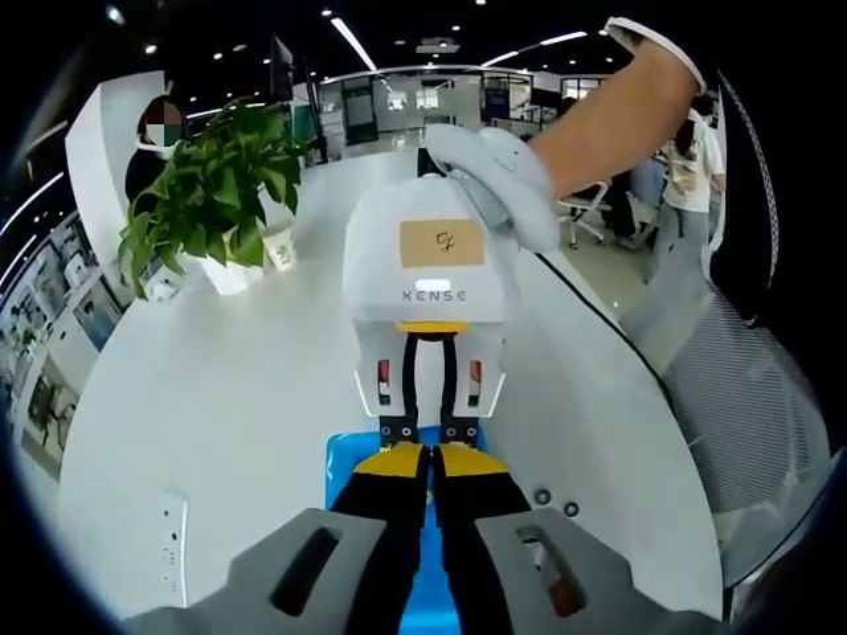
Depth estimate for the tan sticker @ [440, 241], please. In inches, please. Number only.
3.4

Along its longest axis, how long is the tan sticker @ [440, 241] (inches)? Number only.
1.0

